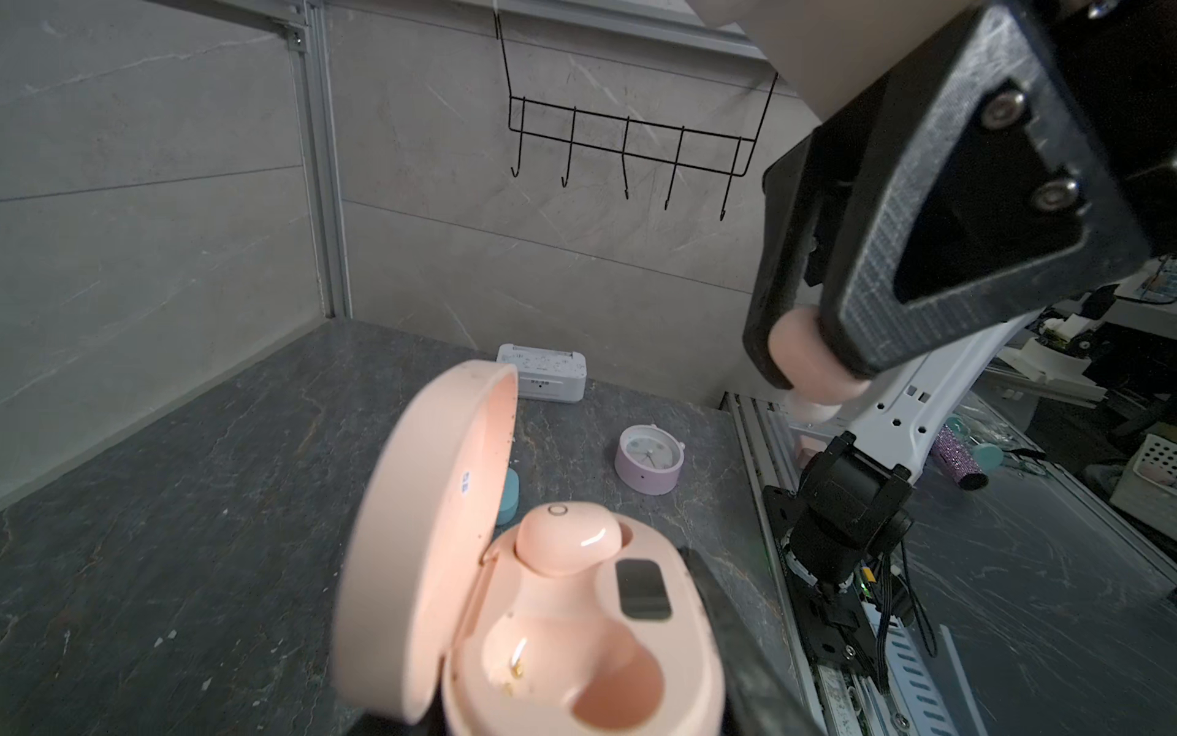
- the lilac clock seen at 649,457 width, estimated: 83 millimeters
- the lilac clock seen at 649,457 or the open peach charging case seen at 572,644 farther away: the lilac clock
